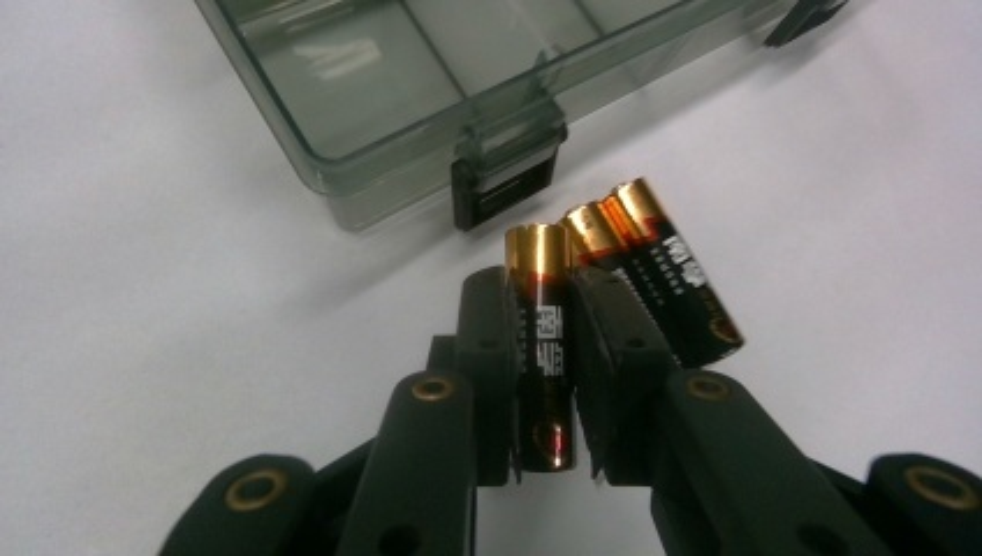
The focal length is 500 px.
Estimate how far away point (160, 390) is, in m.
0.108
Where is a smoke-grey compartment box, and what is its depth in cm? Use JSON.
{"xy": [406, 89], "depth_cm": 13.4}
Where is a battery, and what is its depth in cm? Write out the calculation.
Position in the image: (536, 242)
Edges: (536, 225), (543, 471)
Size in the image = √((543 − 536)² + (471 − 225)²) = 246 px
Actual size ≈ 4.6 cm
Depth = focal length × actual size / size in the image = 500 × 4.6 / 246 = 9.3 cm
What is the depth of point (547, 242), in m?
0.097
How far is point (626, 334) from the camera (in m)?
0.077
